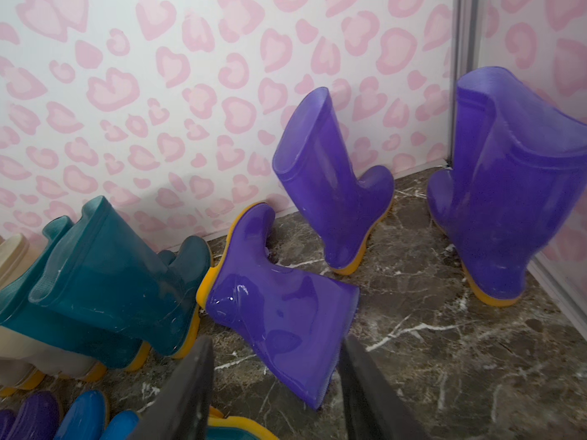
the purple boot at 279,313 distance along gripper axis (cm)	26.6
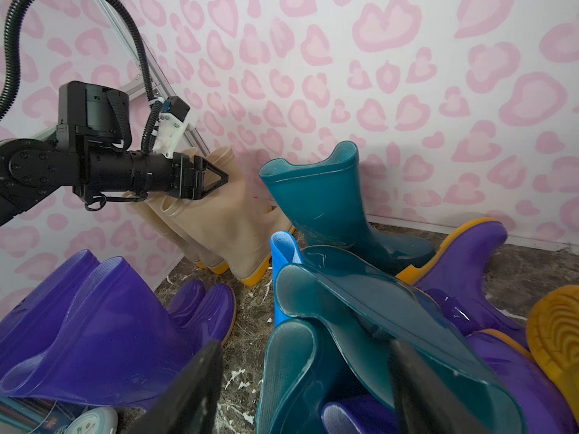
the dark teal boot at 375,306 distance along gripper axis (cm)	7.3
